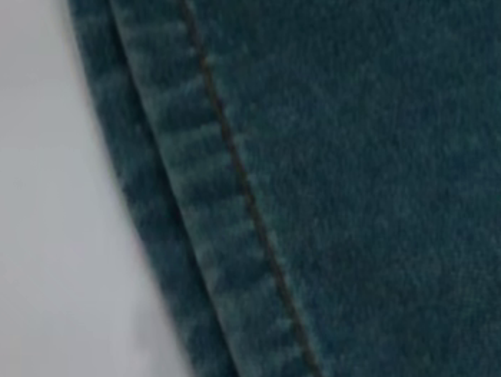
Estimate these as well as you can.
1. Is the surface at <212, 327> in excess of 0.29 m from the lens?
no
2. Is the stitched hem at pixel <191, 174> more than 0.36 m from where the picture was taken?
no
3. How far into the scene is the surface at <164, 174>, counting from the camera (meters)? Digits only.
0.213
